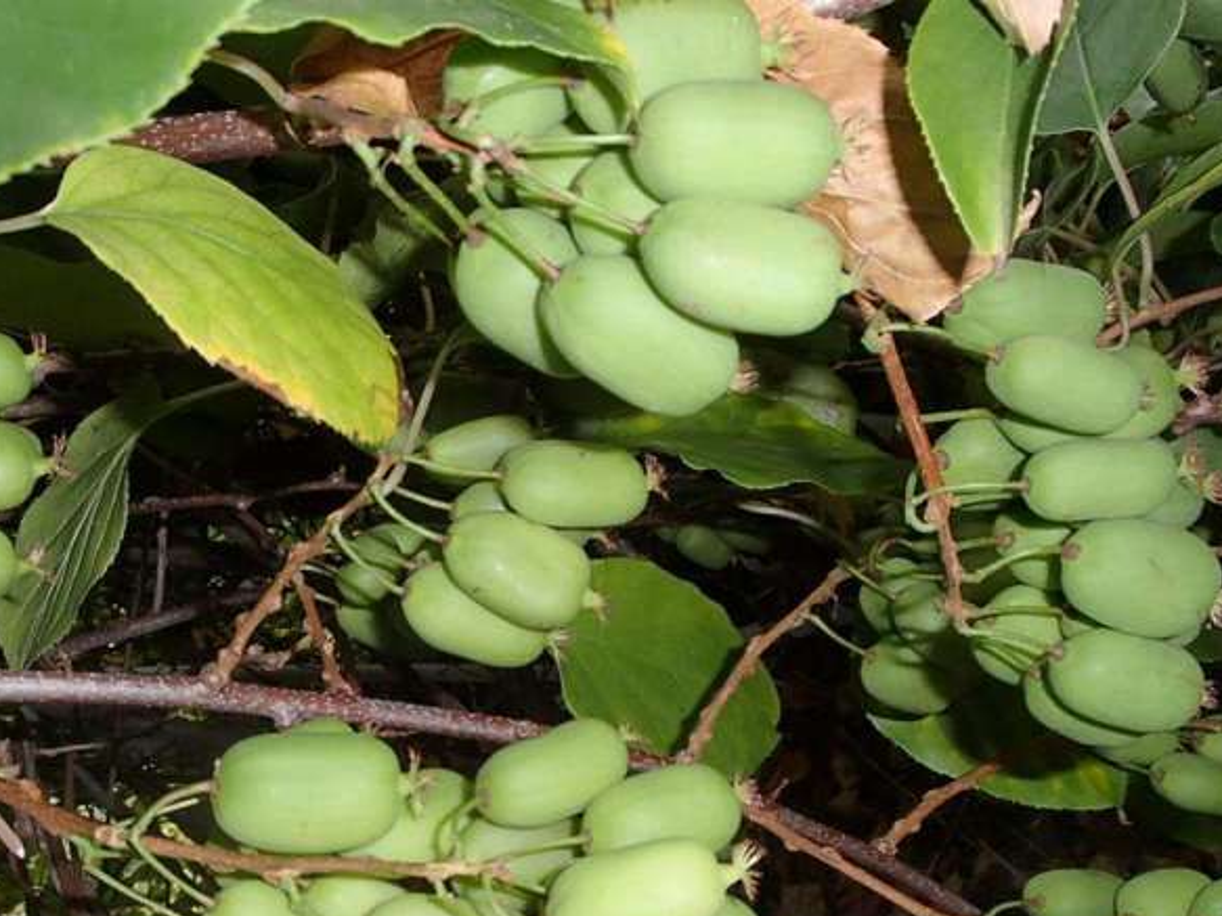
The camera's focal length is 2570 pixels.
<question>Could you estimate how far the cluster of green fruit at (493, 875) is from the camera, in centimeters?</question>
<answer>33.5 centimeters.</answer>
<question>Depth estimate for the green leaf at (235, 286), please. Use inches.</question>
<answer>12.7 inches.</answer>
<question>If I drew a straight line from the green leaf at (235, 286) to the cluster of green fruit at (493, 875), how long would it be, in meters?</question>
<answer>0.082 meters.</answer>
